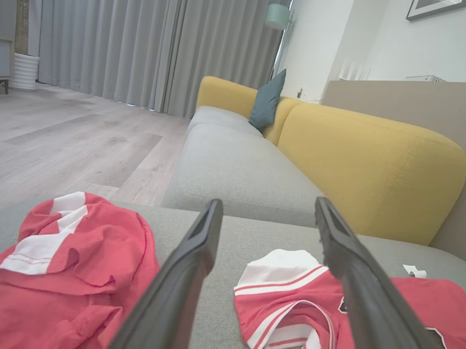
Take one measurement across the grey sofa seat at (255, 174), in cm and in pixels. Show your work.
Actual span ≈ 52.3 cm
Edges: (177, 164), (311, 182)
Span in the image = √((311 - 177)² + (182 - 164)²) = 135 px
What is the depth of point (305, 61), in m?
2.360
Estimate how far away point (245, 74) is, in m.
3.494
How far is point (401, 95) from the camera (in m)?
1.123
